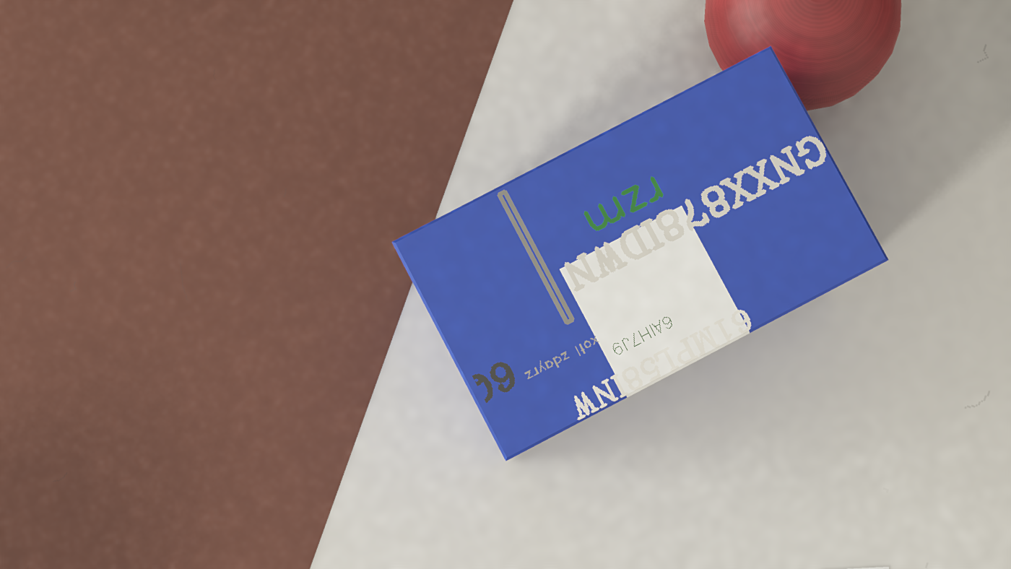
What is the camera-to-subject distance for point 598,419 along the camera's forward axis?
21.80 inches

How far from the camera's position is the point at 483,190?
0.56m

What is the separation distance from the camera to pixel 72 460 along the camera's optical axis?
553 mm

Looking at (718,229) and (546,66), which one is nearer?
(718,229)

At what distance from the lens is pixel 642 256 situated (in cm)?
47.2

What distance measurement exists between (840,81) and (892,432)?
0.12 m

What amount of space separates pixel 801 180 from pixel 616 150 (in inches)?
2.11

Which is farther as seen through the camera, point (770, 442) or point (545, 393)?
point (770, 442)

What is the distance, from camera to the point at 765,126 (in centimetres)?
47.6

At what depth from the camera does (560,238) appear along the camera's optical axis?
47.3cm

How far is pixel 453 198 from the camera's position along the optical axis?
56.2 cm

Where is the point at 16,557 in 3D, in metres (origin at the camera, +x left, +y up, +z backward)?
(0.161, -0.090, -0.549)

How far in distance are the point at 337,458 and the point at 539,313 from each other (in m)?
0.12

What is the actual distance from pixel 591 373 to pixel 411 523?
0.11 metres

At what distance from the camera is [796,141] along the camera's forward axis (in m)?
0.47

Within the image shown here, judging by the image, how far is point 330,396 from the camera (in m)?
0.55

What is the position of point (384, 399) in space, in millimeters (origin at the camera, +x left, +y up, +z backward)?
(40, -38, -555)

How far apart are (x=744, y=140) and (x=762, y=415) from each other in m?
0.12

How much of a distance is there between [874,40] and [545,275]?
134 mm

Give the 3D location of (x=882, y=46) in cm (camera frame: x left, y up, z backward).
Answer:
(-11.8, 7.5, -52.1)

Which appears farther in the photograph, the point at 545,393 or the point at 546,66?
the point at 546,66
